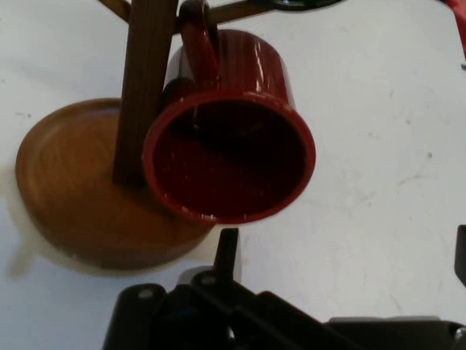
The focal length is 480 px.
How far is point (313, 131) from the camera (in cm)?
46.7
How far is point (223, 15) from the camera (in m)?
0.25
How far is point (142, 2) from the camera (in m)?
0.23
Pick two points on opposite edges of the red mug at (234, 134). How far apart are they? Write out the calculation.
Physical size ~ 12.0 cm
Endpoints: (211, 223), (260, 38)
Apparent size = sqrt((260 - 211)**2 + (223 - 38)**2) = 191 px
